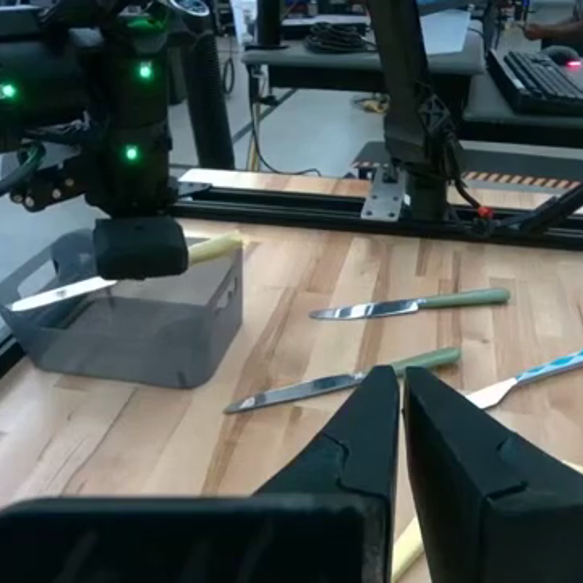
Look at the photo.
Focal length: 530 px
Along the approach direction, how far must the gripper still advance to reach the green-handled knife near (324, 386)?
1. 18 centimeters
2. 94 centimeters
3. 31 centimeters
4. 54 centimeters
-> 3. 31 centimeters
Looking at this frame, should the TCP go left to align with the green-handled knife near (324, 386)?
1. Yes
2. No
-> 1. Yes
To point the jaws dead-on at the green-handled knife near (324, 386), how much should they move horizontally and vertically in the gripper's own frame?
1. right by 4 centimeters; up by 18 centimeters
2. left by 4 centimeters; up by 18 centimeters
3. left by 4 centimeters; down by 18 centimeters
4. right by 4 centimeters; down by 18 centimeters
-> 3. left by 4 centimeters; down by 18 centimeters
